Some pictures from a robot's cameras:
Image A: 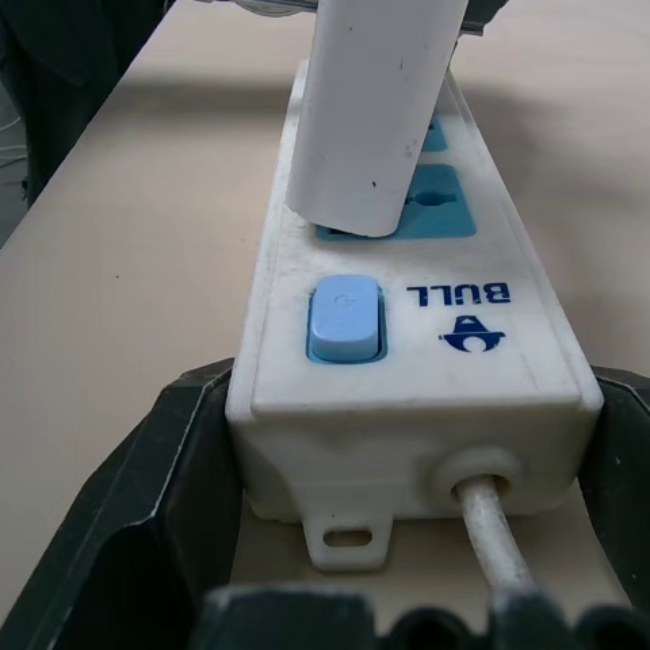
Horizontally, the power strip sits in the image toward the right.
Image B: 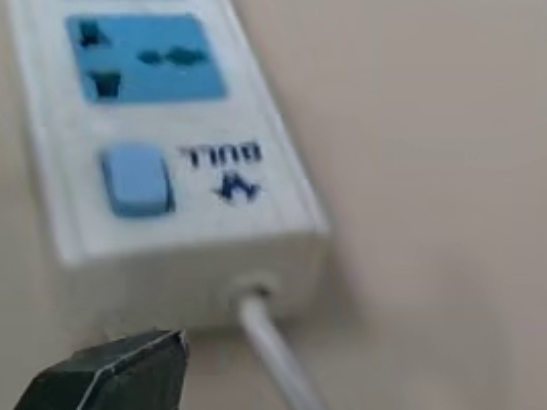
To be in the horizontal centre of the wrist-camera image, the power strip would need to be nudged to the right.
